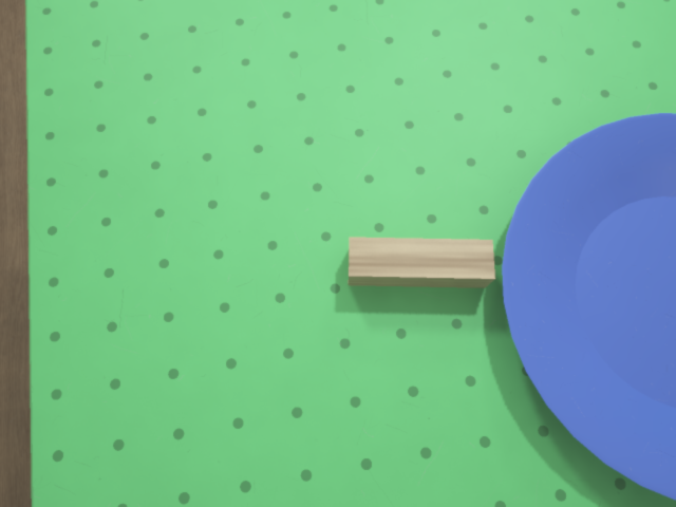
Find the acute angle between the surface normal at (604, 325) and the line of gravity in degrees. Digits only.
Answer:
0
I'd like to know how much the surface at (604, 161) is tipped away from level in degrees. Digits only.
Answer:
22
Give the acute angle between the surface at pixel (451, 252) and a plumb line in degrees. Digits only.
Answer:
90
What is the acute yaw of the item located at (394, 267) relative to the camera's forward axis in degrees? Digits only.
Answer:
88
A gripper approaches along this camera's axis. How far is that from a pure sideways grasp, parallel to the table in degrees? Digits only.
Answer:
73
